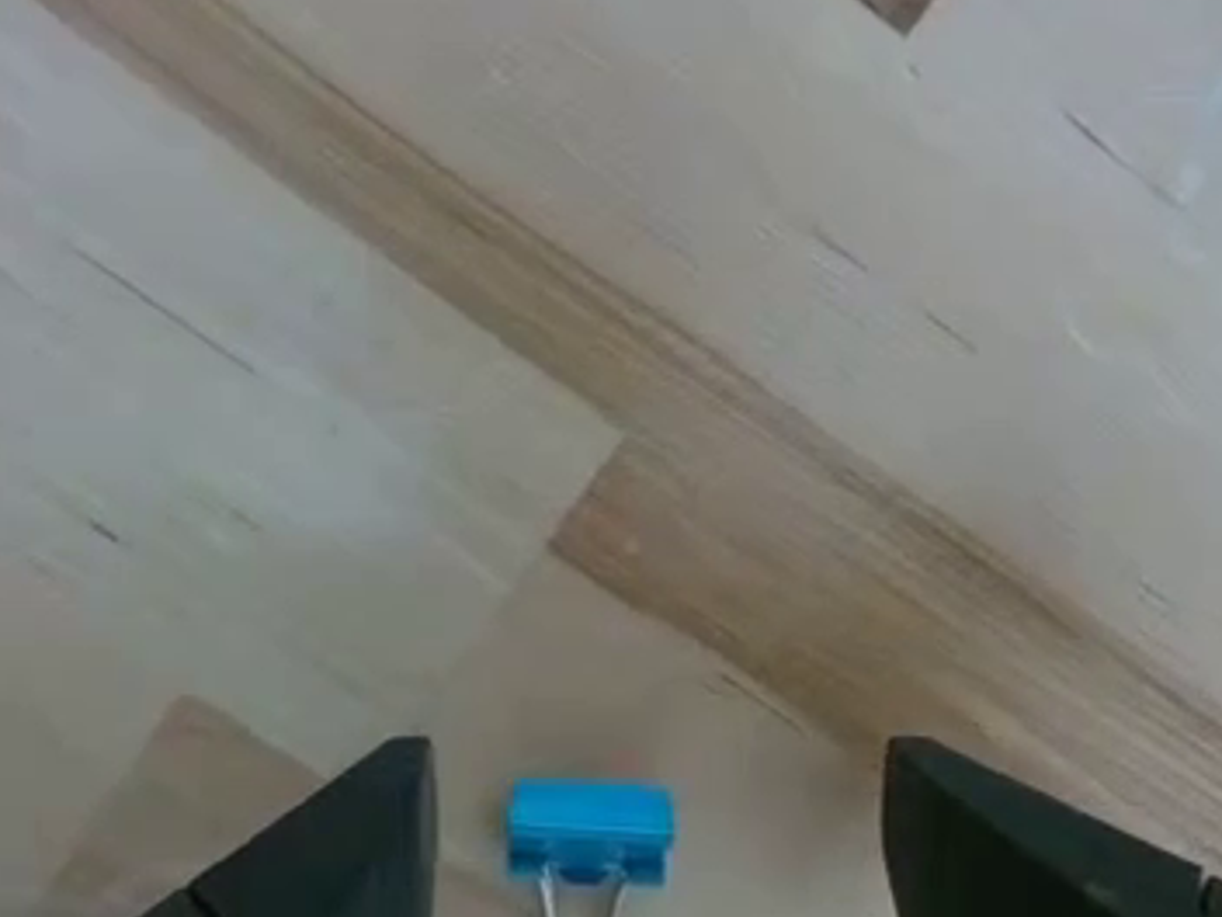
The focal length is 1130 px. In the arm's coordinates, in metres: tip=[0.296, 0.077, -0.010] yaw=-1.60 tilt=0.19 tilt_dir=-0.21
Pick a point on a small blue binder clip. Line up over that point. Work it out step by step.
Small blue binder clip: at (588, 828)
Going straight down, the gripper lands at: (689, 774)
Offset right in the image ≈ -0.010 m
Offset up in the image ≈ -0.004 m
Image right, in the arm's axes = (cos(yaw), sin(yaw)) = (cos(-1.60), sin(-1.60)) = (-0.029, -1.000)
Image up, in the arm's axes = (-sin(yaw), cos(yaw)) = (1.000, -0.029)
Move = offset right × image right + offset up × image up = -0.010 × (-0.029, -1.000) + (-0.004) × (1.000, -0.029) = (-0.004, 0.010) m
New position = tip + move = (0.296, 0.077) + (-0.004, 0.010) = (0.292, 0.087) m
Length of the move = √((-0.004)² + 0.010²) = 0.011 m
Lined up to begin with (within 0.02 m)? 0.011 < 0.02, so yes
